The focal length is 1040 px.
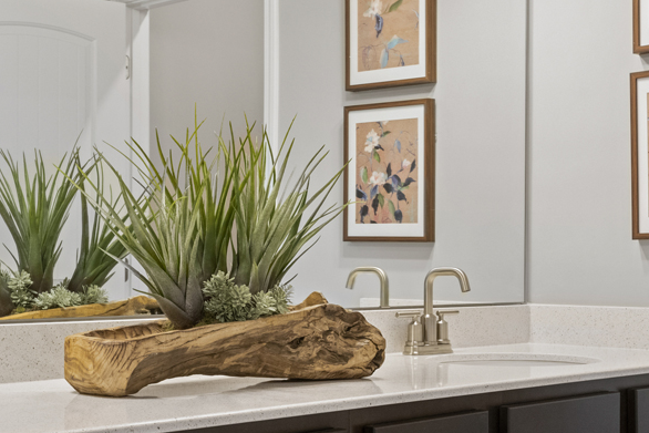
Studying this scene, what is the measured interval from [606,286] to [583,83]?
511 millimetres

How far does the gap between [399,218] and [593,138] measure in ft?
1.88

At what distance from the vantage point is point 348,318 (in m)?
1.88

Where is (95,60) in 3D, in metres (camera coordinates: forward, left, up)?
(1.88, 0.42, 0.28)

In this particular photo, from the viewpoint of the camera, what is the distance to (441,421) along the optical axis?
170cm

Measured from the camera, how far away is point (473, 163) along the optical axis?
266 centimetres

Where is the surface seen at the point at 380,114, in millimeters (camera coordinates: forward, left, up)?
(2470, -127, 235)

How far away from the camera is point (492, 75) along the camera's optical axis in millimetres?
2709

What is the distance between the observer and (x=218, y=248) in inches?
69.8

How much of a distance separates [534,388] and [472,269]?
755mm

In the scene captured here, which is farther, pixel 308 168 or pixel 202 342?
pixel 308 168

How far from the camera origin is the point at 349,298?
235 cm

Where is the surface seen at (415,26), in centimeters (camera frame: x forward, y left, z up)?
(254, -21, 45)

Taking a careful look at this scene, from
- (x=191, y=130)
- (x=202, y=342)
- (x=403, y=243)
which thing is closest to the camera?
(x=202, y=342)

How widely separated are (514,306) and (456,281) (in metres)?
0.20

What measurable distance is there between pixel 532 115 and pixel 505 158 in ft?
0.53

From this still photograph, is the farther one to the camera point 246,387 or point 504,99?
point 504,99

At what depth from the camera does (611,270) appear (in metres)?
2.66

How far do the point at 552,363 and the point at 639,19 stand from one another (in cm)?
85

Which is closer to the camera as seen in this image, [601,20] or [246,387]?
[246,387]

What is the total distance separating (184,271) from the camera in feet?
5.69

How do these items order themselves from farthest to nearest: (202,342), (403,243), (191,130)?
1. (403,243)
2. (191,130)
3. (202,342)

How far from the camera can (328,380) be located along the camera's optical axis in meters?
1.80
